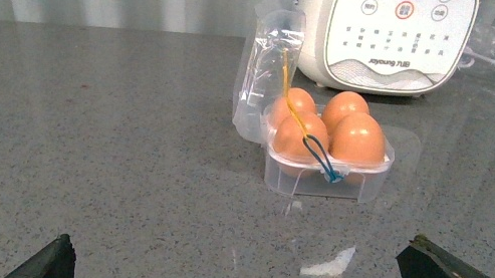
Determine whether the egg at (356, 144) is positioned to the right of the gripper in the frame. yes
How far should I advance the hand so its fingertips are level with the egg at (356, 144) (cm)? Reply in plain English. 19.7 centimeters in the pointing direction.
